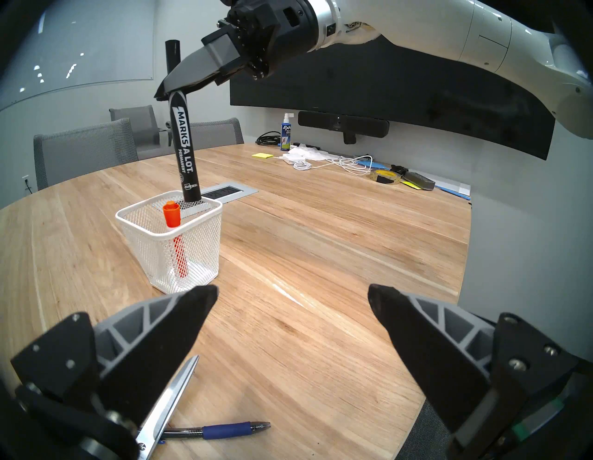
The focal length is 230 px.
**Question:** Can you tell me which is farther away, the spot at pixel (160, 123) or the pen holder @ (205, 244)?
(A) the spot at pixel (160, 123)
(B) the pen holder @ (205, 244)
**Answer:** A

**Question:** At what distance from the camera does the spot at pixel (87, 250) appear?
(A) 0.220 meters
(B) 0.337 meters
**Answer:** B

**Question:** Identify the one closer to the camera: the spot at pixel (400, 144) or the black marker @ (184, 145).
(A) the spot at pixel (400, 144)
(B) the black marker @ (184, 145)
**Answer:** B

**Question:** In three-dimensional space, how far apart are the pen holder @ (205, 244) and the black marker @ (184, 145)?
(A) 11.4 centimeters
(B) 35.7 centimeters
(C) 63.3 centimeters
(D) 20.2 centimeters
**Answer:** A

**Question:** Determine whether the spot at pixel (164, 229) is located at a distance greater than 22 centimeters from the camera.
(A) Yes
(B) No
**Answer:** A

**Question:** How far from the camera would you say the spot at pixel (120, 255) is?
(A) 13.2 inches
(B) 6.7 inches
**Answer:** A

